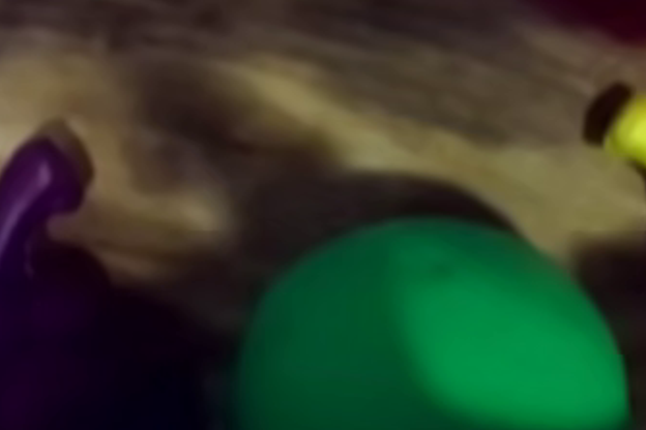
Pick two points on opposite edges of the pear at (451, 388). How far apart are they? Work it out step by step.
Actual size ~ 6.3 cm
Edge pixels: (232, 393), (627, 385)
Size in the image = sqrt((627 - 232)**2 + (393 - 385)**2) = 395 px
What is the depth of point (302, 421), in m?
0.108
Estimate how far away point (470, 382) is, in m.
0.103
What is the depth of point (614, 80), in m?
0.145
